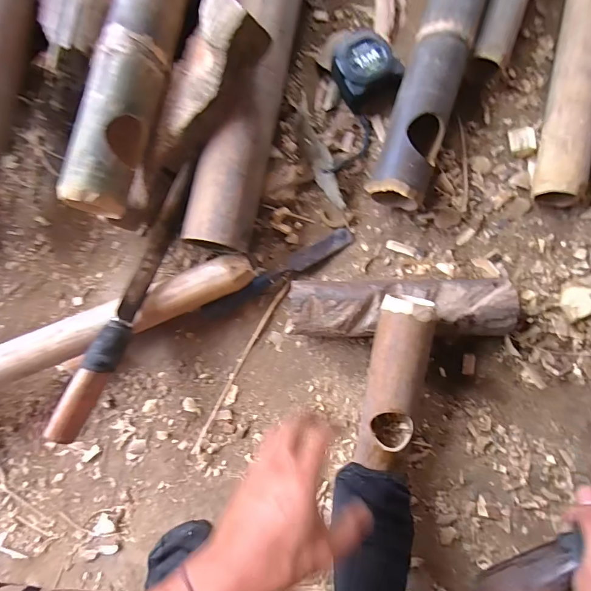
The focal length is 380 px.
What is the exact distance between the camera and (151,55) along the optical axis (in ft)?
1.352

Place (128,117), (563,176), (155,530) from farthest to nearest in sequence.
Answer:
(155,530) > (563,176) > (128,117)

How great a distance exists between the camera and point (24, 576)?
1.677ft

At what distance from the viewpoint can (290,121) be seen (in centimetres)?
53.0

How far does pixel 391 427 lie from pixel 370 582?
0.159 metres

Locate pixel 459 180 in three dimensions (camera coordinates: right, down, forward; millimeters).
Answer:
(222, -155, 514)

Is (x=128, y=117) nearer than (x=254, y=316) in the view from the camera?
Yes

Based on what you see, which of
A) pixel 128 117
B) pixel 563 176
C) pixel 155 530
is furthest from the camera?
pixel 155 530

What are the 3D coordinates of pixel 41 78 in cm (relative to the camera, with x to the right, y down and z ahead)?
(-36.4, -31.1, 54.4)

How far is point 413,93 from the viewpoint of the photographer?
0.455 m

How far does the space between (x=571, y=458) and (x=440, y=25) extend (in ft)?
1.861

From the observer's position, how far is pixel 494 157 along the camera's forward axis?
20.45 inches

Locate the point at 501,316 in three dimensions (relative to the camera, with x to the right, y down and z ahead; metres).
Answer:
(0.249, 0.025, 0.459)

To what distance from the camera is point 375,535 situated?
408 mm

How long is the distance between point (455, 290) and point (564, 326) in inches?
6.46

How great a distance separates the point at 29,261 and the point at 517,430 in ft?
2.332

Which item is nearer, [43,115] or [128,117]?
[128,117]

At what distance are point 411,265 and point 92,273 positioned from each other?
0.445 meters

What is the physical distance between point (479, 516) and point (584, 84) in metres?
0.553

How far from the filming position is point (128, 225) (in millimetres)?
493

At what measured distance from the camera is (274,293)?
1.730 feet

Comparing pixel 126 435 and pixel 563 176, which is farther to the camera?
pixel 126 435

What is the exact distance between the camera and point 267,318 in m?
0.523
